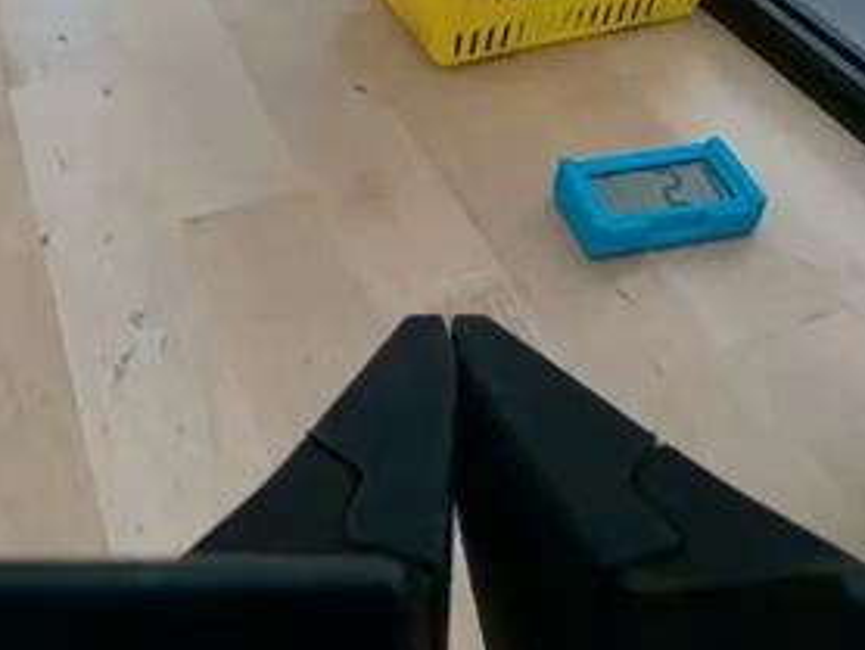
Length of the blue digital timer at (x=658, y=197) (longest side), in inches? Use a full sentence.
The longest visible dimension of the blue digital timer at (x=658, y=197) is 2.6 inches.

